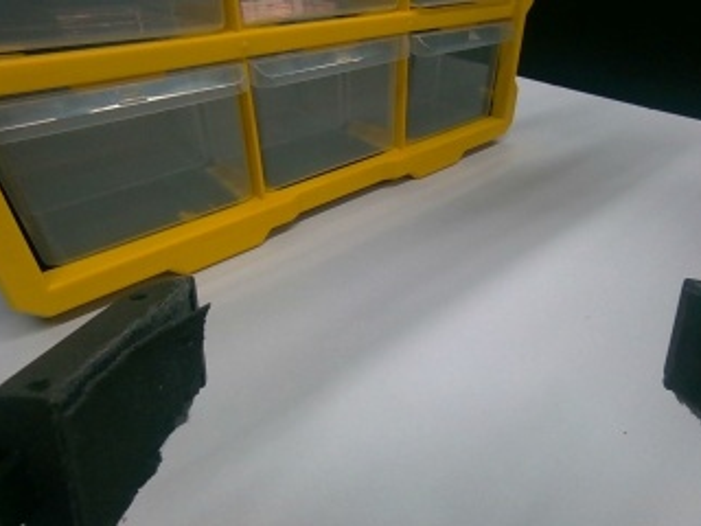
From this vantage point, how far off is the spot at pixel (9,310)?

The depth is 25.9 cm.

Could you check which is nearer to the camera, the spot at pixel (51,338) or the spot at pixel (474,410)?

The spot at pixel (474,410).

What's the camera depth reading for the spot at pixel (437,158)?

That's 37.7 cm.

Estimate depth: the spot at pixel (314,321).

Around 24.8 cm.

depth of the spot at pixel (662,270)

Depth: 27.5 cm.

